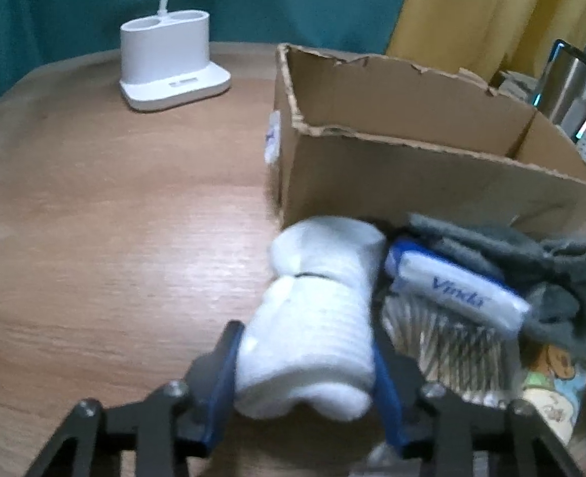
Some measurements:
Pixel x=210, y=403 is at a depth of 7.2 cm.
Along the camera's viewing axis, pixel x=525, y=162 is 24.4 cm out.
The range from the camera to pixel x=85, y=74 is 29.7 cm.
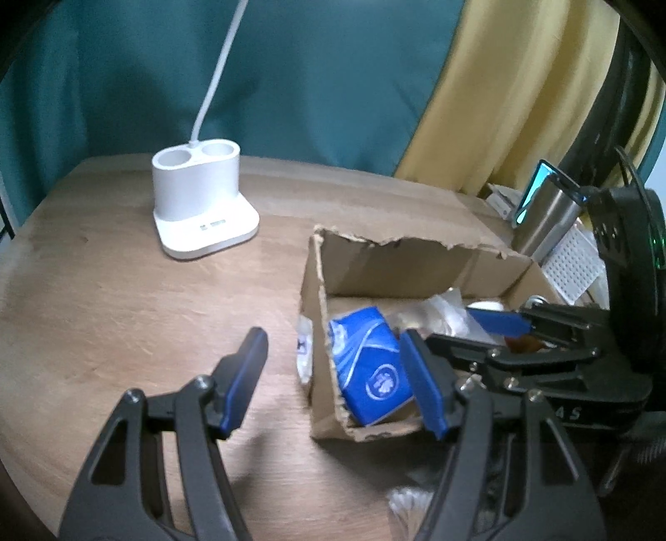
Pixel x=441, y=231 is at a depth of 35.1 cm.
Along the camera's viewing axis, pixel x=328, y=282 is 19.7 cm out.
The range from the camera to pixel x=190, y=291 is 18.3 cm.
